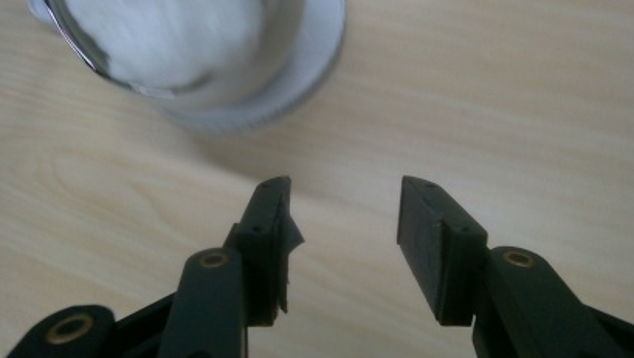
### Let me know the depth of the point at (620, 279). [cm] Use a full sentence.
The point at (620, 279) lies at roughly 18.8 centimeters from the camera.

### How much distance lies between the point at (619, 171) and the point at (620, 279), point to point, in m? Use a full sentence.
Between the point at (619, 171) and the point at (620, 279), the distance is 0.063 meters.

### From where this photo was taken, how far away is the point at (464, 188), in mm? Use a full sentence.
Relative to the camera, the point at (464, 188) sits at a depth of 210 millimeters.

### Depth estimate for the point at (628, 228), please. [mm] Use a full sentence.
From the lens, the point at (628, 228) is about 193 millimeters away.

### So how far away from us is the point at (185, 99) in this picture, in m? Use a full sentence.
The camera is separated from the point at (185, 99) by 0.177 meters.

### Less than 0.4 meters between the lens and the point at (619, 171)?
Yes

